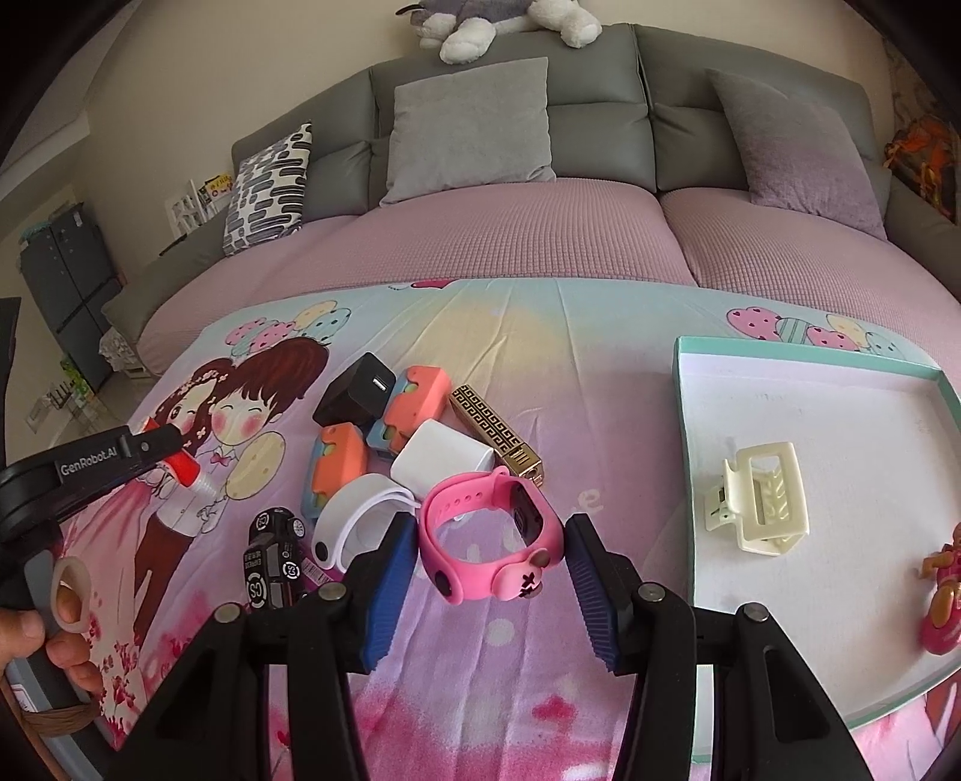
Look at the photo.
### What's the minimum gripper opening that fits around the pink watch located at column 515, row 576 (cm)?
Approximately 4.5 cm.

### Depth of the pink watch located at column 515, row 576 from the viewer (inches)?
Its depth is about 4.0 in.

